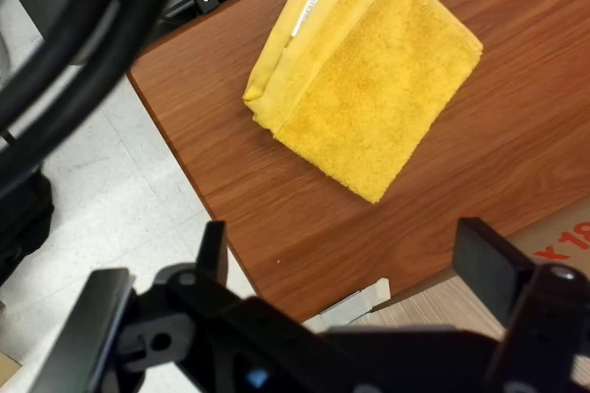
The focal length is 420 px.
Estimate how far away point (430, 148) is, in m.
0.423
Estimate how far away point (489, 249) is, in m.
0.134
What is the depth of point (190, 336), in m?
0.108
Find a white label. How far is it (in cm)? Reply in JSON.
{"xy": [312, 2], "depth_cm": 37.0}
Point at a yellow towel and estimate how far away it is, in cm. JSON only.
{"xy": [353, 85], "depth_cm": 38.7}
